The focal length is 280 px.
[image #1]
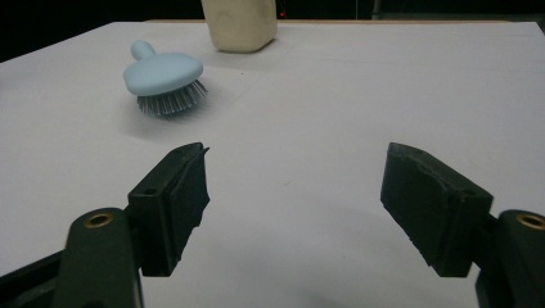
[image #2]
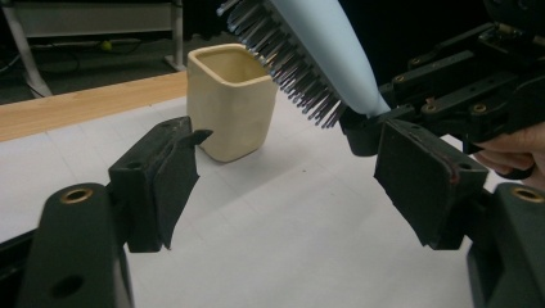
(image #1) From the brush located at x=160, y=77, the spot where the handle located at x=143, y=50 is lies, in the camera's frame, 50 mm to the left, 51 mm up and 78 mm forward.
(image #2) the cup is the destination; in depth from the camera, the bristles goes farther
